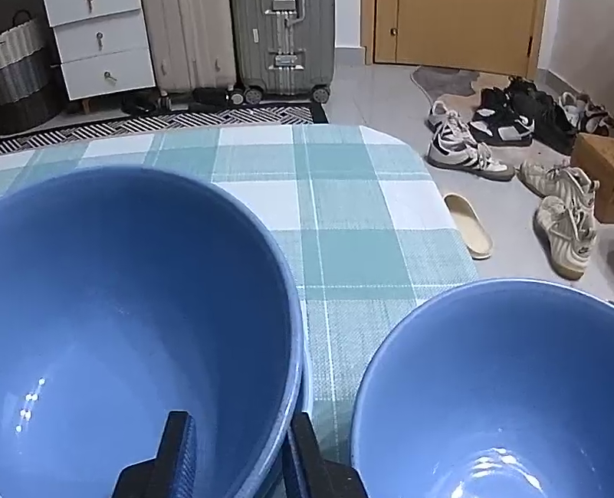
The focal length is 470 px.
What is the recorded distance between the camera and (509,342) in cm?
22.8

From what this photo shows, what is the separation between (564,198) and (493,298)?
4.407 feet

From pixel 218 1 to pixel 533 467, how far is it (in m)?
1.840

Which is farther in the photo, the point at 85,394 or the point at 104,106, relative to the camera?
the point at 104,106

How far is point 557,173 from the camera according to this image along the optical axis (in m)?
1.357

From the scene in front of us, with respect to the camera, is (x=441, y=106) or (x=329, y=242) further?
(x=441, y=106)

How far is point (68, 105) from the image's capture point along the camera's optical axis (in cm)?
195.0

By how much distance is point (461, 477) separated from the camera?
0.719ft

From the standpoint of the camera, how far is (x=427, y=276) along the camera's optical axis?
1.172ft

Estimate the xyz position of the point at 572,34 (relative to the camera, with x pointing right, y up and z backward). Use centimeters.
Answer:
(162.5, 131.5, -227.7)

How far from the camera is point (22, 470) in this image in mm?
163

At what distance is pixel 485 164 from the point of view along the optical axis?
1473 millimetres

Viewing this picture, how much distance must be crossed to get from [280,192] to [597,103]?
8.120 ft

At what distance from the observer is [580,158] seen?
1438 millimetres

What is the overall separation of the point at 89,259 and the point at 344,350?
169 mm

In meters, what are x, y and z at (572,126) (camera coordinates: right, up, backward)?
(1.083, 0.519, -1.644)

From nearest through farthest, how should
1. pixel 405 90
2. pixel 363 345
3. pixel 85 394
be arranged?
pixel 85 394 < pixel 363 345 < pixel 405 90

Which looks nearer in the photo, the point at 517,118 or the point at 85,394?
the point at 85,394

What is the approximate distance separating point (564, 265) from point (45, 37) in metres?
2.171

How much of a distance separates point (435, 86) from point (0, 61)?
200.2cm

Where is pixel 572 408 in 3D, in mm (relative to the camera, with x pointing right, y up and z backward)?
(153, -83, -223)

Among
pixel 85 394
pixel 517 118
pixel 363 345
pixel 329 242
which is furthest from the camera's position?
pixel 517 118

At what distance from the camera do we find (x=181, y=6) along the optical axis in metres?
1.624
